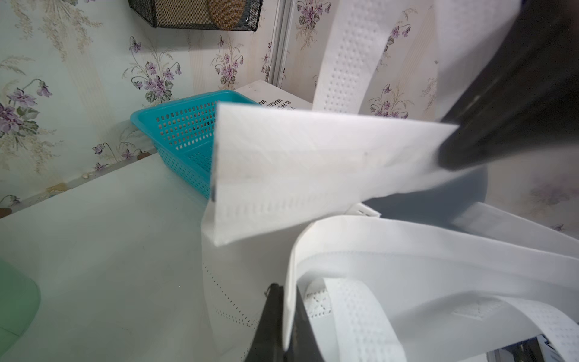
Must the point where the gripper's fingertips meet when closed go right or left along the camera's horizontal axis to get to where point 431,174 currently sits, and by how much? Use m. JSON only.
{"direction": "right", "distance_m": 0.067}

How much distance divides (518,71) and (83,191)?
52.5 cm

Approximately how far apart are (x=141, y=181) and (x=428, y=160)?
46.6 cm

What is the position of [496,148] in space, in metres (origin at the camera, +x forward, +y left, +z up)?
(0.074, -0.076, 0.010)

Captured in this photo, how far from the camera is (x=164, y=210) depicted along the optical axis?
0.366 meters

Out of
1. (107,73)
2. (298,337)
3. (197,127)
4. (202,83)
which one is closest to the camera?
(298,337)

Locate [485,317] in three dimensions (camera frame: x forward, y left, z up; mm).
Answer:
(143, -141, -92)

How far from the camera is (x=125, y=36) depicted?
370 millimetres

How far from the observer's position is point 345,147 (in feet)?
0.241

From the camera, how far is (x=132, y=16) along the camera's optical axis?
0.365 m

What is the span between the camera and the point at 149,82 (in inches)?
17.20

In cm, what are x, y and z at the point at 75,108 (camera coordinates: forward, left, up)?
(35.4, 36.8, 11.5)

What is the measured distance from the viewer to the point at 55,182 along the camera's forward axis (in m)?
0.371

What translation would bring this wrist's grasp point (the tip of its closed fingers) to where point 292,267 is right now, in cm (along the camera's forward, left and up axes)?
(-2.1, -0.2, 2.0)

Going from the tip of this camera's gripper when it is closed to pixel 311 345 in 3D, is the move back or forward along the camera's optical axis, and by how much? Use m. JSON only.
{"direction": "back", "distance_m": 0.035}

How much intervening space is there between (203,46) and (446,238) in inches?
23.53

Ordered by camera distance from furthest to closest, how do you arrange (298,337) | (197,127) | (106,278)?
1. (197,127)
2. (106,278)
3. (298,337)

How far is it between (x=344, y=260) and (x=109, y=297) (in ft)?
1.053

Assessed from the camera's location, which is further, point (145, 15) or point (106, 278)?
point (145, 15)

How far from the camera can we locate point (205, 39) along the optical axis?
1.648ft

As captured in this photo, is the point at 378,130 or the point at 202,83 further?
the point at 202,83

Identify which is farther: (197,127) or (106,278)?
(197,127)

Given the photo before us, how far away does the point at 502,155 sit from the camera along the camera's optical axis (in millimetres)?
77

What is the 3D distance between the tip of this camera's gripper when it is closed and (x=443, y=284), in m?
0.104

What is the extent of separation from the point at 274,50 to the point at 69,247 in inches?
28.66

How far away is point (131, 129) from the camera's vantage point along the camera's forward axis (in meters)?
0.444

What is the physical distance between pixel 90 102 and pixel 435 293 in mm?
546
